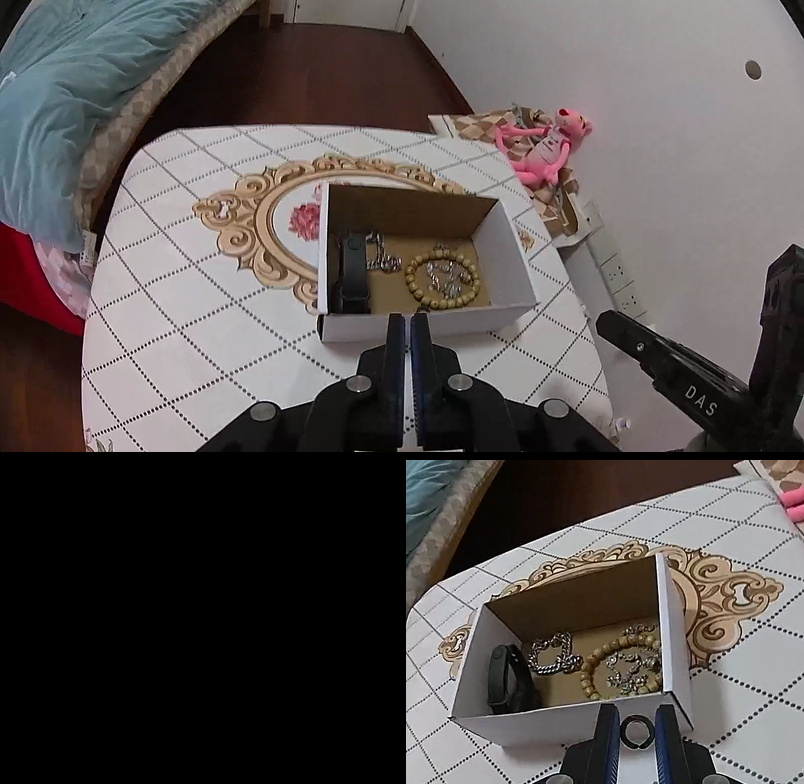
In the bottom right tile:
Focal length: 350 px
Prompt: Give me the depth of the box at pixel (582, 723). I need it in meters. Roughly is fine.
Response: 0.24 meters

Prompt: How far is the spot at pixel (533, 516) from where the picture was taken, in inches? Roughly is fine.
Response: 60 inches

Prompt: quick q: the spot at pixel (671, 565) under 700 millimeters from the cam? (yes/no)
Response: yes

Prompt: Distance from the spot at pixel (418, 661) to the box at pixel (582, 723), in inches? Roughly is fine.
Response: 13 inches

